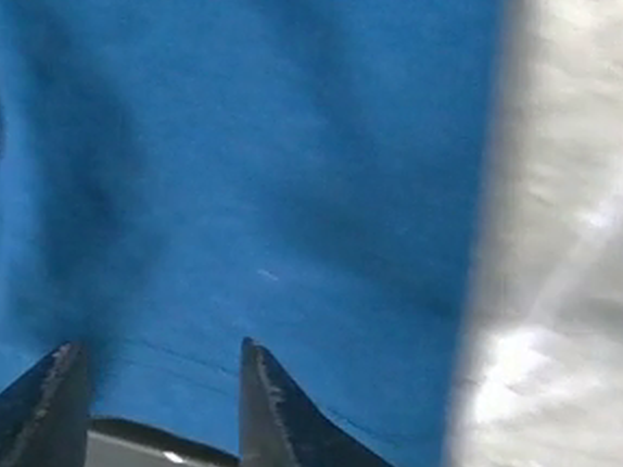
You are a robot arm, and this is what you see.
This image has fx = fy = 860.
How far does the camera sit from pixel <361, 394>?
The depth is 19.0 cm.
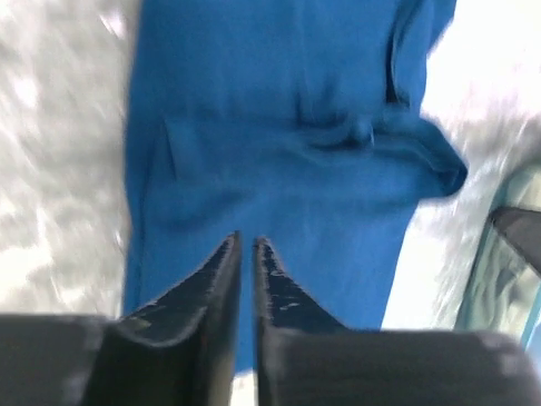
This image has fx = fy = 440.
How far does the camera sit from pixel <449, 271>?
The depth is 47.6 cm.
